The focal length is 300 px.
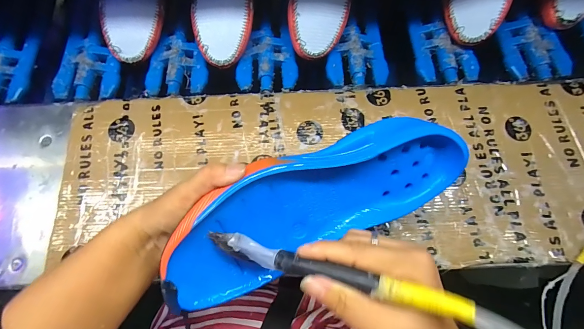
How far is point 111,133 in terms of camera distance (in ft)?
1.27

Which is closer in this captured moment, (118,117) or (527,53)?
(118,117)

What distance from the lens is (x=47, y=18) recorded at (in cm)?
52.7

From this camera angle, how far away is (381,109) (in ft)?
1.30

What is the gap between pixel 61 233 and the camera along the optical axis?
35.0 centimetres

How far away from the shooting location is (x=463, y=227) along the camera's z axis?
0.35 metres

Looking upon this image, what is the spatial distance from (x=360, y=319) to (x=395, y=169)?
0.14 meters

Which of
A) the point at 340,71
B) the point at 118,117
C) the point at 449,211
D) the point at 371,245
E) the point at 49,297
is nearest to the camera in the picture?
the point at 371,245

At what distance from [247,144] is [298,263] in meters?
0.21

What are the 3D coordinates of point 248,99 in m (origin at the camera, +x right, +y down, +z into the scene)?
(-0.058, -0.088, 0.402)

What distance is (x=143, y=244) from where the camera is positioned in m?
0.24

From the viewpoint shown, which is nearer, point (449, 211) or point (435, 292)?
point (435, 292)

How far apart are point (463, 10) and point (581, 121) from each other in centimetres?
22.1

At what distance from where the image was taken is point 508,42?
488mm

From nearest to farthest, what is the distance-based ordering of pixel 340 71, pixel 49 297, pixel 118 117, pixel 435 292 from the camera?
pixel 435 292, pixel 49 297, pixel 118 117, pixel 340 71

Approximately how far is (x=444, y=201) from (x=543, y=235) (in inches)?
4.55

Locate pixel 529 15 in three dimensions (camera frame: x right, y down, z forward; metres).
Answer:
(0.398, -0.249, 0.500)

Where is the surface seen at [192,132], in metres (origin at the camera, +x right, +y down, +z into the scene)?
(-0.129, -0.042, 0.389)

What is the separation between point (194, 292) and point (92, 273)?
0.08 m

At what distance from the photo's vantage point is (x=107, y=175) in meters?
0.37

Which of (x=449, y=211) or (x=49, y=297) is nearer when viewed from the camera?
(x=49, y=297)

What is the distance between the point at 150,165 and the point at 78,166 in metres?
0.09

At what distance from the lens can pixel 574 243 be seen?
34.3 cm
